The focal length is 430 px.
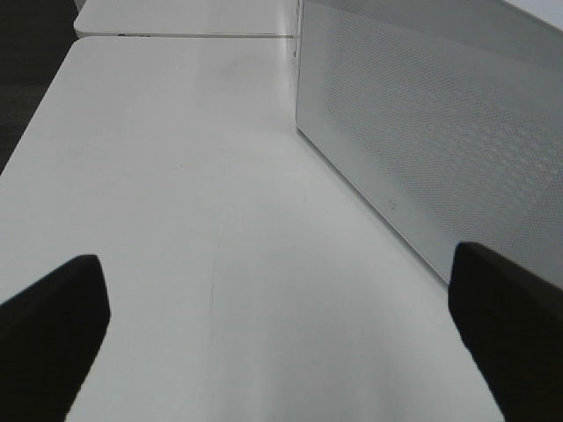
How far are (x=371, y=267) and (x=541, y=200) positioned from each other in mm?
171

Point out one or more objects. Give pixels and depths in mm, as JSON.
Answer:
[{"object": "perforated grey panel", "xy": [440, 132], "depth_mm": 333}]

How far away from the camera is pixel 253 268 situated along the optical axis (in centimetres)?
41.3

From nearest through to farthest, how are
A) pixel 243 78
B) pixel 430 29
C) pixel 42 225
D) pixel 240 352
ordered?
pixel 430 29 < pixel 240 352 < pixel 42 225 < pixel 243 78

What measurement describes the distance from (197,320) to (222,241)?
85mm

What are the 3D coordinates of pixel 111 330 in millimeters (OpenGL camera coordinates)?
(-143, -117, -371)

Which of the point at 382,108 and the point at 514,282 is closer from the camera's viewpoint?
the point at 514,282

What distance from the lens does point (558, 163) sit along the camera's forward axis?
261mm

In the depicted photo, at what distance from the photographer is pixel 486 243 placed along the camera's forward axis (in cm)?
33.4

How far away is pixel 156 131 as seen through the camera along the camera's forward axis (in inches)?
21.41

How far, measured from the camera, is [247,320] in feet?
1.240

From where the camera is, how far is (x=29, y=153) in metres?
0.514

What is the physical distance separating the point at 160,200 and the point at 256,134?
14.8 centimetres

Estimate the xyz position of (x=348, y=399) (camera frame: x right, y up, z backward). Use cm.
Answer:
(5.3, -16.0, -33.6)

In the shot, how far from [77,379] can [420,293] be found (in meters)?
0.345

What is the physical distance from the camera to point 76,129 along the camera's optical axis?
543mm

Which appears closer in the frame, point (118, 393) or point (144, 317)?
point (118, 393)

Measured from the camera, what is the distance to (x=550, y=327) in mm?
83
